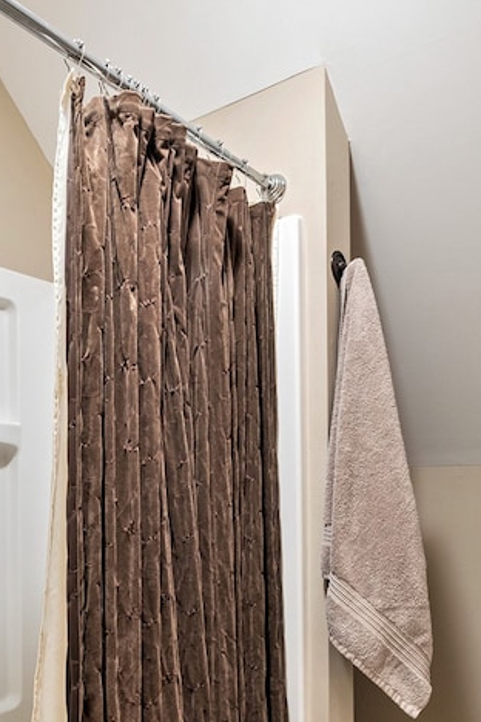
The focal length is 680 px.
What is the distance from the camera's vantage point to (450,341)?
6.63ft

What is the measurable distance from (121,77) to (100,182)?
21cm

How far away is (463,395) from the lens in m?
2.12

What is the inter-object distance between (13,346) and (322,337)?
32.4 inches

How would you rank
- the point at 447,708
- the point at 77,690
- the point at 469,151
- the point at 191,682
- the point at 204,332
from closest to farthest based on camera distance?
the point at 77,690 → the point at 191,682 → the point at 204,332 → the point at 469,151 → the point at 447,708

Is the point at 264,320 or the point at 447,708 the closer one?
the point at 264,320

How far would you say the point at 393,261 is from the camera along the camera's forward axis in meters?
1.95

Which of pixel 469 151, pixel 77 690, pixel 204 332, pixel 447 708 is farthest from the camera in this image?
pixel 447 708

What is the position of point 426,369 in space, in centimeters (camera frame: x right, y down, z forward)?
(56, 4, 211)

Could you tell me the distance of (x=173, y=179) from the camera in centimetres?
129

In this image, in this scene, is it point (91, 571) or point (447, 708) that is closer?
point (91, 571)

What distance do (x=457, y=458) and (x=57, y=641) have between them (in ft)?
5.50

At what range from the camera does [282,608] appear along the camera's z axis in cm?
138

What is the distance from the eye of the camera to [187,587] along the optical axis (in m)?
1.13

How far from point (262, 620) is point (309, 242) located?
822 mm

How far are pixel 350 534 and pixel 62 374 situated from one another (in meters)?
0.74

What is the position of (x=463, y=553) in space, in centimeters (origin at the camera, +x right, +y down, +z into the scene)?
(74, 64, 221)

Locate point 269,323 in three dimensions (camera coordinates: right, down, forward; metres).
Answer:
(0.06, -0.07, 1.50)

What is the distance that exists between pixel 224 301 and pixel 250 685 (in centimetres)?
75

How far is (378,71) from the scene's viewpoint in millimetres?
1671

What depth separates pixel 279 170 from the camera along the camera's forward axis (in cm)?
164

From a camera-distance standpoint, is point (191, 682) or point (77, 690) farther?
point (191, 682)

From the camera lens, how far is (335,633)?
55.1 inches
